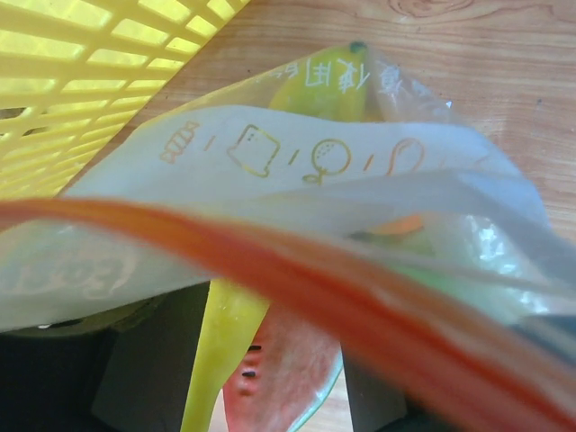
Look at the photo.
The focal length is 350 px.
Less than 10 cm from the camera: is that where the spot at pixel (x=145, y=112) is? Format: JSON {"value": false}
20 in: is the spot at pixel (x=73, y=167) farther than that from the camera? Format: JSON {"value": false}
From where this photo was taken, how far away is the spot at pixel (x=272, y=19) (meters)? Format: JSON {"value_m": 0.213}
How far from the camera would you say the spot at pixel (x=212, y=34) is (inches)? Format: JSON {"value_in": 8.2}
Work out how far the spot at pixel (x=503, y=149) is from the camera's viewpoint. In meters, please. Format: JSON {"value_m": 0.213}
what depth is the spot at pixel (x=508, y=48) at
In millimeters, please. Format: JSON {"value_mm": 198}
